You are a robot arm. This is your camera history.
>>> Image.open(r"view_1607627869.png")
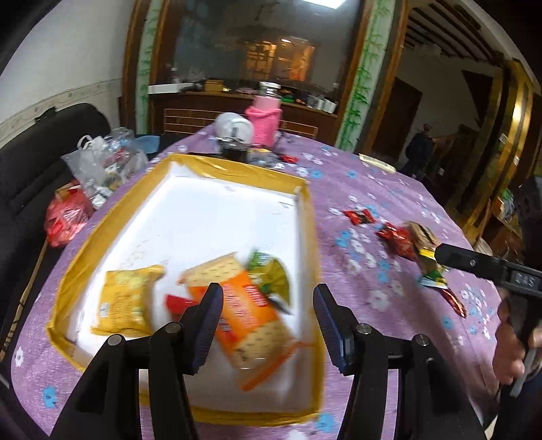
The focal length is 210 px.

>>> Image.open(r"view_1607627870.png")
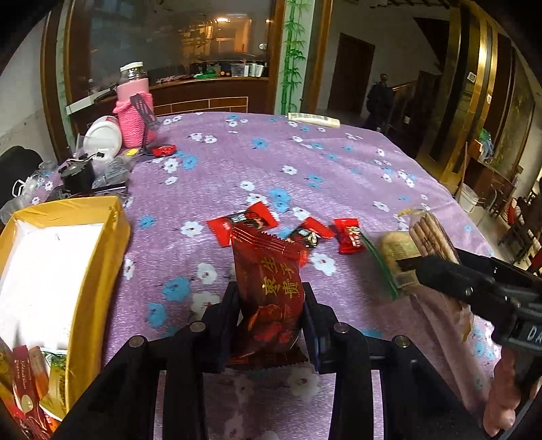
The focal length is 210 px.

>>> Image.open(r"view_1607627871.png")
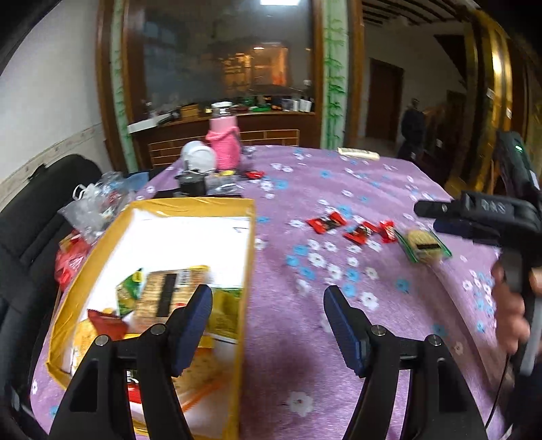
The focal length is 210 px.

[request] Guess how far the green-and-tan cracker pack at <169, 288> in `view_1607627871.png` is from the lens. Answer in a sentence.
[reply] The camera sees the green-and-tan cracker pack at <169, 288> in `view_1607627871.png` at a depth of 7.3 inches.
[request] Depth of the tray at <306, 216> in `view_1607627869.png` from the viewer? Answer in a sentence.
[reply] The distance from the camera to the tray at <306, 216> in `view_1607627869.png` is 10.7 inches.
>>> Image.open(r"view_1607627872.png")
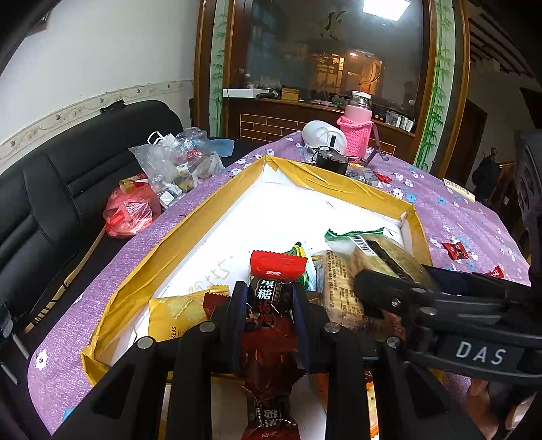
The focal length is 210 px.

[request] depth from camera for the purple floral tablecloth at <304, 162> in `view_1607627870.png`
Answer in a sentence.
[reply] The range from the camera to the purple floral tablecloth at <304, 162> in `view_1607627870.png` is 12.9 inches.
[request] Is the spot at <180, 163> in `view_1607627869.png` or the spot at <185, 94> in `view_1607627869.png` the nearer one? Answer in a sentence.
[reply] The spot at <180, 163> in `view_1607627869.png` and the spot at <185, 94> in `view_1607627869.png` differ in depth, and the closer of them is the spot at <180, 163> in `view_1607627869.png`.
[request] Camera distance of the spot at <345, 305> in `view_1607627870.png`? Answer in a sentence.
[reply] By my estimate, the spot at <345, 305> in `view_1607627870.png` is 6.3 inches from the camera.
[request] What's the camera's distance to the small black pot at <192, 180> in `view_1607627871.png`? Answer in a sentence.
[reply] The image puts the small black pot at <192, 180> in `view_1607627871.png` at a depth of 14.8 inches.
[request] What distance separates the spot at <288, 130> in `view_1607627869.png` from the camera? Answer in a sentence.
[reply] From where the picture was taken, the spot at <288, 130> in `view_1607627869.png` is about 44.7 inches away.
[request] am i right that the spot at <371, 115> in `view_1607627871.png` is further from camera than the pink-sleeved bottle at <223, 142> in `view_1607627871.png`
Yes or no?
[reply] yes
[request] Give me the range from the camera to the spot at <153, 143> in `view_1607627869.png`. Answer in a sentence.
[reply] Looking through the camera, the spot at <153, 143> in `view_1607627869.png` is about 38.4 inches away.
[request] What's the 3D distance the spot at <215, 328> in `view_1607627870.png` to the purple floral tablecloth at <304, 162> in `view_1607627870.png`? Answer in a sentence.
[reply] A straight line from the spot at <215, 328> in `view_1607627870.png` to the purple floral tablecloth at <304, 162> in `view_1607627870.png` would be 12.1 inches long.
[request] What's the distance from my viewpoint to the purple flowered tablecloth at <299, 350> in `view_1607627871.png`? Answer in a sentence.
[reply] The estimated depth of the purple flowered tablecloth at <299, 350> in `view_1607627871.png` from the camera is 7.2 inches.
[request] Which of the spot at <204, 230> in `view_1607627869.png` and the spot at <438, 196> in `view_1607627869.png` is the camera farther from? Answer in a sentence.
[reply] Comparing how far the spot at <204, 230> in `view_1607627869.png` and the spot at <438, 196> in `view_1607627869.png` are from the camera, the farther is the spot at <438, 196> in `view_1607627869.png`.
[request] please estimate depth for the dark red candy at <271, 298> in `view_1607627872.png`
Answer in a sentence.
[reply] The depth of the dark red candy at <271, 298> in `view_1607627872.png` is 4.4 inches.
